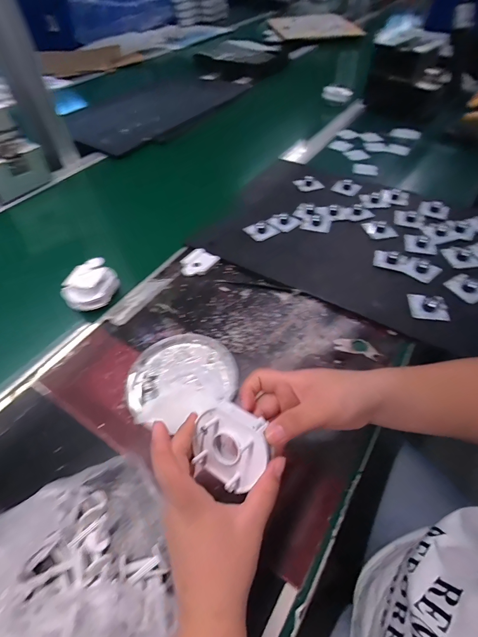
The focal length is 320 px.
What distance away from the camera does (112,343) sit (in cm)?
43.8

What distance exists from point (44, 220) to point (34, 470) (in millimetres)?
651

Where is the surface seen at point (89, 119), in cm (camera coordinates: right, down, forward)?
(-44.8, -59.8, 95.6)

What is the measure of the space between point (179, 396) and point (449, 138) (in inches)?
39.51

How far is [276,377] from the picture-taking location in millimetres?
283

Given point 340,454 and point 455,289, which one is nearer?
point 340,454

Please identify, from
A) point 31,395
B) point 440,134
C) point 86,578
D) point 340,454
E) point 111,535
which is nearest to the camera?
point 86,578

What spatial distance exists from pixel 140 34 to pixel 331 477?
2.048m

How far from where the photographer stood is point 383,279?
47.5 centimetres

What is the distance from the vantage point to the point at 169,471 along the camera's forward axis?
0.699 feet

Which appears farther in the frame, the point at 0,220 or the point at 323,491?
the point at 0,220

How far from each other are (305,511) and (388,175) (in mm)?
832

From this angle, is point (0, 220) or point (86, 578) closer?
point (86, 578)

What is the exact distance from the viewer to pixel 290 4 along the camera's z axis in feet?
6.941

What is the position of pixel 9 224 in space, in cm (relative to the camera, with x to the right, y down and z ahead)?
(-50.4, -20.7, 70.1)

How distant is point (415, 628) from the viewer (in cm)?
22.1

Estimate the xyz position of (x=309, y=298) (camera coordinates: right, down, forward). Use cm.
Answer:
(10.4, -2.9, 47.1)

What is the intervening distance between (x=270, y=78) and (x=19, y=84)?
86.9cm

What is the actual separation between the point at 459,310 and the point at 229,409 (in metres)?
0.380

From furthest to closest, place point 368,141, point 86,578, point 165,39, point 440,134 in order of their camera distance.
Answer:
point 165,39 > point 440,134 > point 368,141 > point 86,578

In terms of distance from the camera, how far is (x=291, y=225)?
0.580m

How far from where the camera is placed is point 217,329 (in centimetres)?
44.7

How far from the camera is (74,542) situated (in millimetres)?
284
